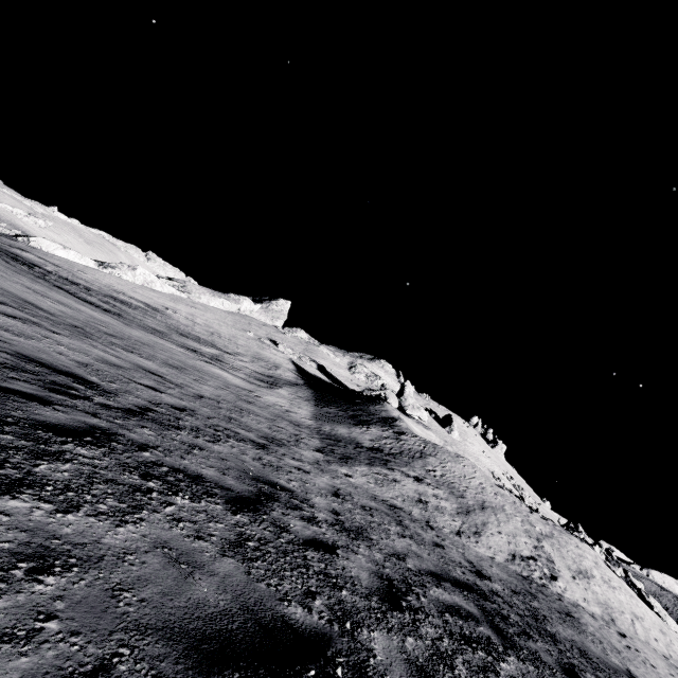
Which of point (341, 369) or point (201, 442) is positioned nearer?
point (201, 442)

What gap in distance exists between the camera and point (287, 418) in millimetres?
14703

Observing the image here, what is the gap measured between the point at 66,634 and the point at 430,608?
4305 millimetres

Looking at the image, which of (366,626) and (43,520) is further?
(366,626)

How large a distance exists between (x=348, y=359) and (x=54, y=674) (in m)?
51.4

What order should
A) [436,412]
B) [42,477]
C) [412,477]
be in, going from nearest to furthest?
[42,477]
[412,477]
[436,412]

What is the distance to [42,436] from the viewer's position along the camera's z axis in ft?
10.7

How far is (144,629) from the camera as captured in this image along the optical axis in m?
1.80

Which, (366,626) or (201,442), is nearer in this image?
(366,626)

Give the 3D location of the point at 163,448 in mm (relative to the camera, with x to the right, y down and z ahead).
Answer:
(-2483, 1553, 4801)

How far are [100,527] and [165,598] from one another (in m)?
0.76

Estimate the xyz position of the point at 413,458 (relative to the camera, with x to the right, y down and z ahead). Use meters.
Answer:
(3.88, 6.19, 17.61)

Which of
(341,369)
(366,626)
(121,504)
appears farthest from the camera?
(341,369)

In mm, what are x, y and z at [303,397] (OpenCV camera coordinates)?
(-2339, 3875, 22344)

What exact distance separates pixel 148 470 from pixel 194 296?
128 ft

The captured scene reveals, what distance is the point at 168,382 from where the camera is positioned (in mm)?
9805

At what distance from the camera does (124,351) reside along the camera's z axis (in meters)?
10.5

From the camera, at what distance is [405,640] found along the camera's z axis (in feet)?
10.5

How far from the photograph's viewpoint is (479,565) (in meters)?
9.17

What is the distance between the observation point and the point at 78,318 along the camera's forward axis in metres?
11.3

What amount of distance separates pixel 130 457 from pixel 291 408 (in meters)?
13.9

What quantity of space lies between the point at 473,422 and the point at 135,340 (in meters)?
76.9

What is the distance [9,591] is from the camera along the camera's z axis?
1.61 metres
